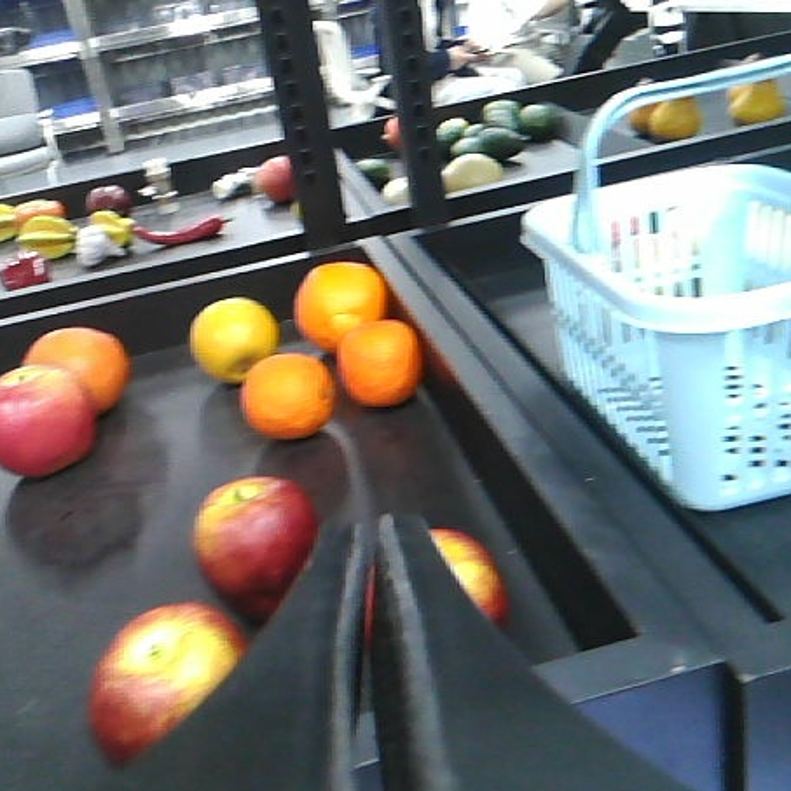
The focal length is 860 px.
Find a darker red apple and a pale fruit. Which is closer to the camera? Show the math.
Darker red apple: pixel (255, 524), depth ≈ 49.8 cm
Pale fruit: pixel (236, 332), depth ≈ 83.0 cm
Comparison: 49.8 < 83.0
Answer: darker red apple
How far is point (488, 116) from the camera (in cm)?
169.0
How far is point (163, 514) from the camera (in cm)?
66.8
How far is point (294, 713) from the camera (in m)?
0.073
